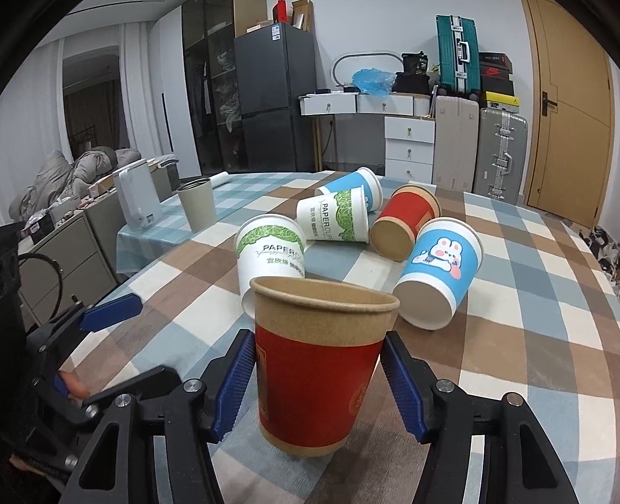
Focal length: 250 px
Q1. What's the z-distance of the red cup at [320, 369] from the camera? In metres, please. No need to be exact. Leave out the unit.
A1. 0.09

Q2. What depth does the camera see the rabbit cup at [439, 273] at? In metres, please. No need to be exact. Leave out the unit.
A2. 0.17

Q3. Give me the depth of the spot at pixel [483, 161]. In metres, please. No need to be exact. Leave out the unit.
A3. 1.36

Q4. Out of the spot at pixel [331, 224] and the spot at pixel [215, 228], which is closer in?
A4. spot at pixel [331, 224]

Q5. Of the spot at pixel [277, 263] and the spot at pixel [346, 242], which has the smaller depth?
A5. spot at pixel [277, 263]

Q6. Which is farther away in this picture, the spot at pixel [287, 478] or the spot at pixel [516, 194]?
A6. spot at pixel [516, 194]

